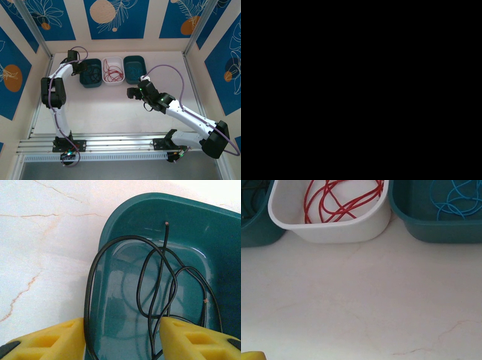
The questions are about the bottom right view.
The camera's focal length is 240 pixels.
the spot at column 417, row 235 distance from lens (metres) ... 0.289
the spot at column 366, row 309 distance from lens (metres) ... 0.300
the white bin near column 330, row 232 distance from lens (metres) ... 0.307
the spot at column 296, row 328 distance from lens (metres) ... 0.323
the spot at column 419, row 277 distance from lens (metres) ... 0.294
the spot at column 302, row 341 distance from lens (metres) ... 0.312
